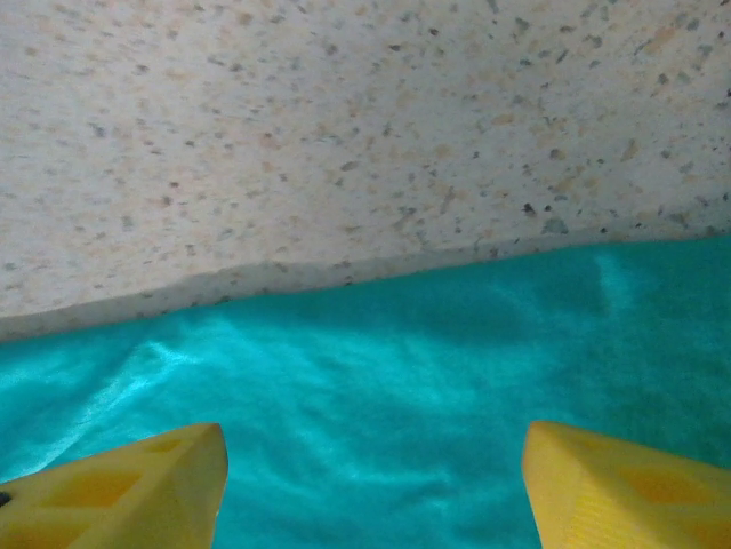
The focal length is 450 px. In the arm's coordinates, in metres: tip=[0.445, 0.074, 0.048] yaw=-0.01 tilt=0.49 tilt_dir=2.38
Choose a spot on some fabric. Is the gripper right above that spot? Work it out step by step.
Fabric: at (374, 405)
Where the gripper would land: (411, 396)
Gap right in the image: about -0.011 m
Gap up in the image: about -0.005 m
Image right, in the arm's axes = (cos(yaw), sin(yaw)) = (cos(-0.01), sin(-0.01)) = (1.000, -0.010)
Image up, in the arm's axes = (-sin(yaw), cos(yaw)) = (0.010, 1.000)
Move = gap right * image right + gap up * image up = -0.011 * (1.000, -0.010) + (-0.005) * (0.010, 1.000) = (-0.011, -0.005) m
New position = tip + move = (0.445, 0.074) + (-0.011, -0.005) = (0.434, 0.069) m
Distance to move = sqrt((-0.011)^2 + (-0.005)^2) = 0.012 m
Lined up (within 0.02 m)? 0.012 < 0.02, so yes
